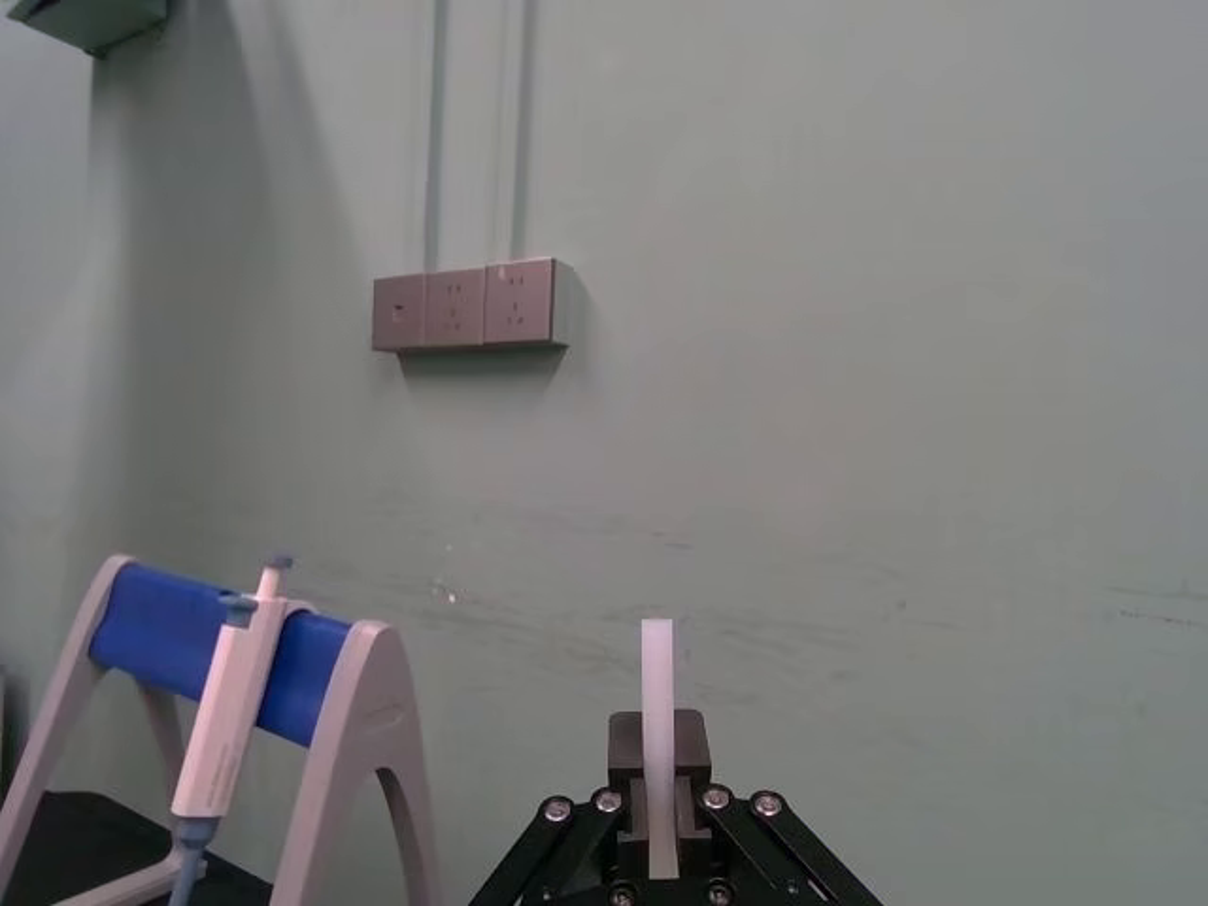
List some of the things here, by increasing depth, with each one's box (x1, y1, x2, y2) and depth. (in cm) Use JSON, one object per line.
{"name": "white pipette", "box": [170, 557, 298, 906], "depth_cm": 41.5}
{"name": "wall power socket", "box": [372, 259, 570, 353], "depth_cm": 77.4}

